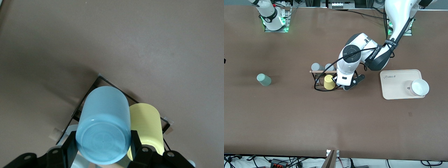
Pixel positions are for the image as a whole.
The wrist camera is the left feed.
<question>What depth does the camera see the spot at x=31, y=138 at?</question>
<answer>377 mm</answer>
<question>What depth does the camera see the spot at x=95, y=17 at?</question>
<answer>298 mm</answer>
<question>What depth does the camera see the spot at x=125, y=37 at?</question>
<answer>310 mm</answer>
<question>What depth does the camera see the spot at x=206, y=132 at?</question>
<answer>377 mm</answer>
